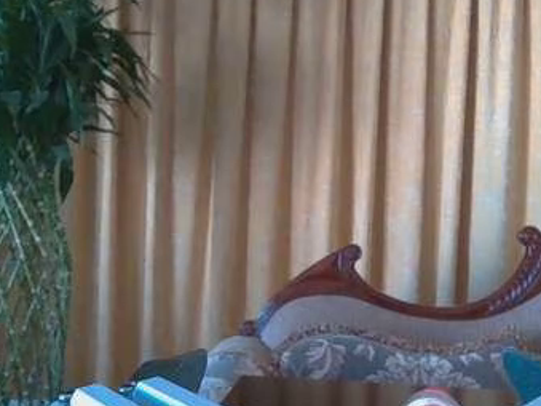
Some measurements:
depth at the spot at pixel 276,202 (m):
2.58
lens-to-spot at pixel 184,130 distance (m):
2.62
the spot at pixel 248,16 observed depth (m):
2.58
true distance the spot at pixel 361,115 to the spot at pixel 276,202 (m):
0.49
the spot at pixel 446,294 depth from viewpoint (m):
2.45
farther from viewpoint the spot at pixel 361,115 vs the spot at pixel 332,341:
spot at pixel 361,115
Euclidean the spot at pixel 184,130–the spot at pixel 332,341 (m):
1.24
